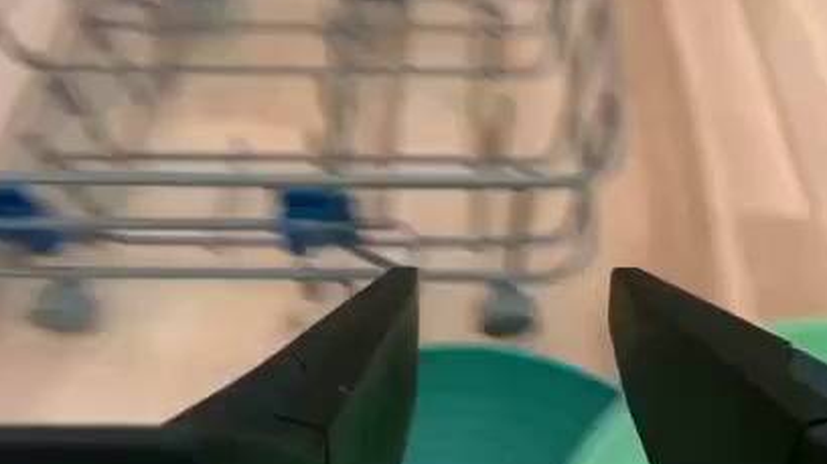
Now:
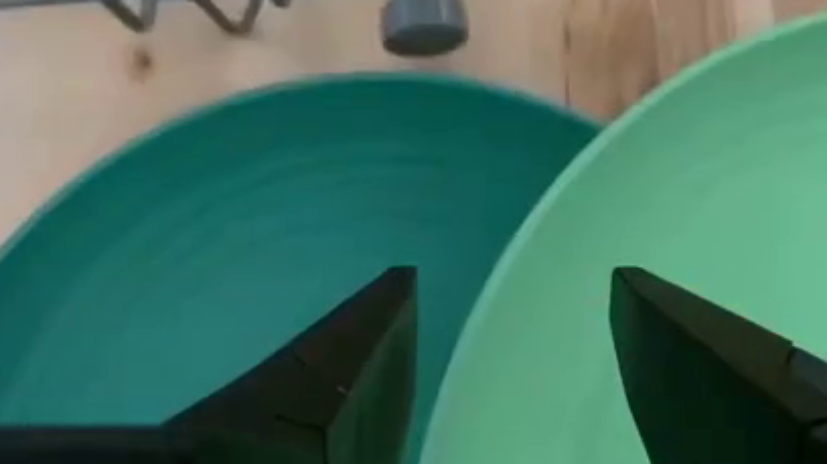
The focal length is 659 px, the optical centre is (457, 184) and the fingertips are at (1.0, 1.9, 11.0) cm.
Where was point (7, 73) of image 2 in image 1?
[205, 325]
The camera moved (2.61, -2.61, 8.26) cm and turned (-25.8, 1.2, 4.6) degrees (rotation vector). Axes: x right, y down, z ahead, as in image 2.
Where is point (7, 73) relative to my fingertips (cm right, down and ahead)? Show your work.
Same point in image 1: (205, 325)
Lens distortion: small
With the camera's turn undone = (205, 325) rotated by (25.8, -1.2, -4.6) degrees = (189, 44)
Shift in x = 189 − 7 = 182 px
Pixels from centre = 189 − 457 = -268 px
Depth = (focal length × move right − pixels from centre × move ahead) / shift = (659 × 2.61 − (-268) × 8.26) / 182 = (1719.99 − (-2213.68)) / 182 = 3933.67 / 182 = 21.6 cm
Right of the camera ≈ -15.0 cm
Down from the camera ≈ -3.7 cm
From the fingertips = (right, down, depth) − fingertips = (-15.0, -3.7, 21.6) − (1.0, 1.9, 11.0) = (-16.0, -5.6, 10.6) cm
Between the fingers? no
